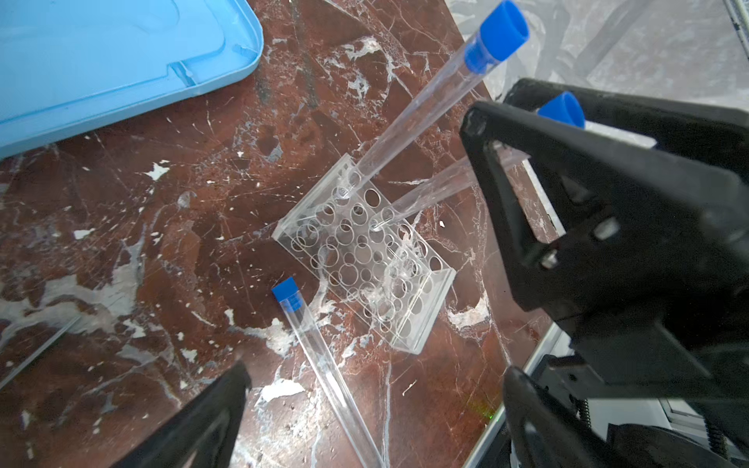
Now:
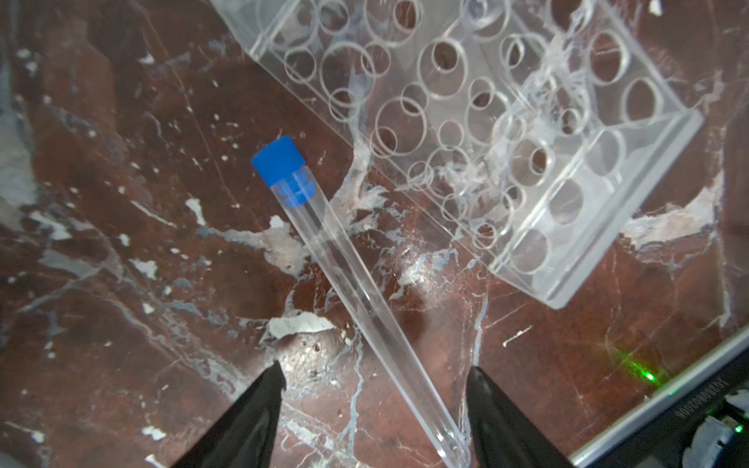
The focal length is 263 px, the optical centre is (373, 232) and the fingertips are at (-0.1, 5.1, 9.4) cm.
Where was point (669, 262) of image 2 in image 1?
[475, 337]
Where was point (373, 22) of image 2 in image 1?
[331, 227]
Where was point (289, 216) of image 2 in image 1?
[287, 318]
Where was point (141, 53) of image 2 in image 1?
[218, 235]
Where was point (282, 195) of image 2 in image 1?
[286, 306]
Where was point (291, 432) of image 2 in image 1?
out of view
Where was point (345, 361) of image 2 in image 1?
[309, 415]
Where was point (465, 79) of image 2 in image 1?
[370, 251]
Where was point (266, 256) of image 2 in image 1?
[267, 343]
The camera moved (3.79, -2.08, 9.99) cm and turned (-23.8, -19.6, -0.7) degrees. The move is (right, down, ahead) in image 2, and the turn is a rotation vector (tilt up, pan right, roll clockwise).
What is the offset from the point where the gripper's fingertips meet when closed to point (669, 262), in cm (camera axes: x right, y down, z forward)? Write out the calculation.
In image 1: (475, 337)
Lens distortion: small
With the camera's turn undone = (475, 337) rotated by (23.8, 19.6, 0.7) degrees = (584, 233)
Shift in x = 584 - 669 = -85 px
Pixels from centre = 584 - 373 = 211 px
Depth = (focal length * move right - pixels from centre * move ahead) / shift = (263 * 3.79 - 211 * 9.99) / (-85) = (996.77 - 2107.89) / (-85) = -1111.12 / (-85) = 13.1 cm
Right of the camera = (x - centre x) * depth / focal length = (669 - 373) * 13.1 / 263 = 14.7 cm
Down from the camera = (y - centre y) * depth / focal length = (262 - 232) * 13.1 / 263 = 1.5 cm
From the fingertips = (right, down, depth) - fingertips = (14.7, 1.5, 13.1) - (-0.1, 5.1, 9.4) = (14.8, -3.6, 3.7) cm
Between the fingers? no
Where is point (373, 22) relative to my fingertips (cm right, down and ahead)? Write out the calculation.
In image 1: (331, 227)
Lens distortion: small, but non-square pixels can throw off triangulation
Depth by eye ~ 9.7 cm
Right of the camera ~ 0.0 cm
Down from the camera ~ -7.3 cm
From the fingertips = (right, down, depth) - fingertips = (0.0, -7.3, 9.7) - (-0.1, 5.1, 9.4) = (0.1, -12.4, 0.3) cm
Between the fingers? no
